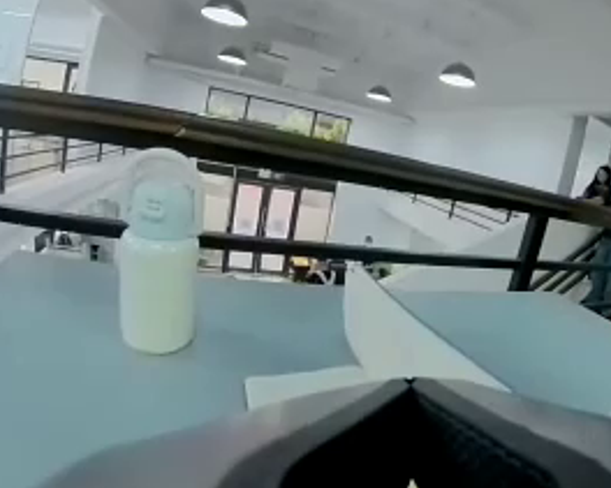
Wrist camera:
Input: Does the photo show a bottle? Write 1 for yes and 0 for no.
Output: 1
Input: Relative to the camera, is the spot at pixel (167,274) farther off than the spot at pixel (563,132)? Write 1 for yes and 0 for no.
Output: 0
